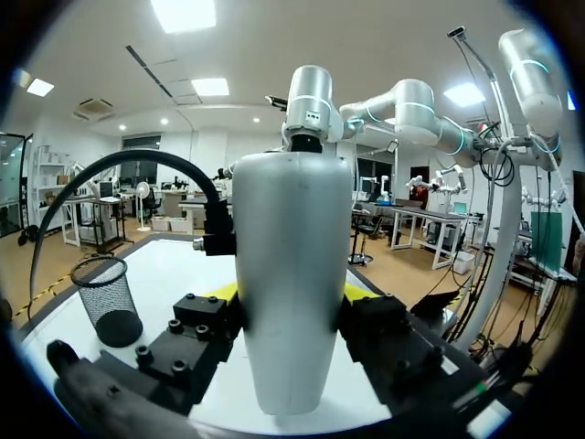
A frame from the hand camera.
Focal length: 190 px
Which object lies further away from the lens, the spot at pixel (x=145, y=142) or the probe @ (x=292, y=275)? spot at pixel (x=145, y=142)
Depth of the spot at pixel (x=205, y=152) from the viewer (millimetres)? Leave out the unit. 4631
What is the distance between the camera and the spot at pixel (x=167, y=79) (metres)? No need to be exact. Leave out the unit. 1.99
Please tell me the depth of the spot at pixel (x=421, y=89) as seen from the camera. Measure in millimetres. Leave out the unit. 355
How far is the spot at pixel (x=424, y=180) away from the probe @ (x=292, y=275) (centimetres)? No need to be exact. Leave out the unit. 656
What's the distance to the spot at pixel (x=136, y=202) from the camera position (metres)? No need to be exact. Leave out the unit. 3.62
